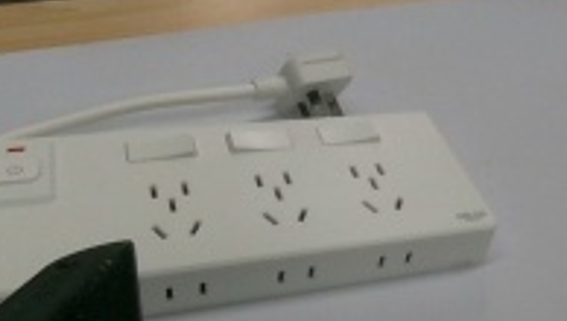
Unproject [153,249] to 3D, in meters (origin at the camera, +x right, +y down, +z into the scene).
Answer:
(-0.049, 0.034, 0.244)

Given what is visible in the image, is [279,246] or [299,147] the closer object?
[279,246]

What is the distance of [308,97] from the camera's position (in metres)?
0.340

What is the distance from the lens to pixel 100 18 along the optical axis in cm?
46.4

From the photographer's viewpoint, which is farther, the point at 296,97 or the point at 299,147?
the point at 296,97

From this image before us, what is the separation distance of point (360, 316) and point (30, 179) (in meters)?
0.144

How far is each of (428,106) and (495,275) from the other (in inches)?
5.27

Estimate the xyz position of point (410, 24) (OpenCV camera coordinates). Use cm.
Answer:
(9.2, -9.7, 46.1)

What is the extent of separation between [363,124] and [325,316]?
105 mm

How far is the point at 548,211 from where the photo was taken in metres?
0.318

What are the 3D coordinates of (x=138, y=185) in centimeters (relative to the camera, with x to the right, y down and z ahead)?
(-5.9, 1.1, 27.0)

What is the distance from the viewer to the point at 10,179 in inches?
10.33

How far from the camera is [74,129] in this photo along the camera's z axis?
328mm

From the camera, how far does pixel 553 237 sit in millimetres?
304

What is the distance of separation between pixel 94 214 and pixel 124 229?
1.4 cm

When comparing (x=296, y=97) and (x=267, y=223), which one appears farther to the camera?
(x=296, y=97)

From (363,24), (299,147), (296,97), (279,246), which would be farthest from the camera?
(363,24)

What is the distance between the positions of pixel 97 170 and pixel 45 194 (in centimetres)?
2.4

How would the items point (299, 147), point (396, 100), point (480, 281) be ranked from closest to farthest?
1. point (480, 281)
2. point (299, 147)
3. point (396, 100)

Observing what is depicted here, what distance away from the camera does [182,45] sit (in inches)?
15.95

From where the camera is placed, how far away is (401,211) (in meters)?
0.272

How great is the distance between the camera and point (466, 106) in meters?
0.387

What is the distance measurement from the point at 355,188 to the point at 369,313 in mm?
56
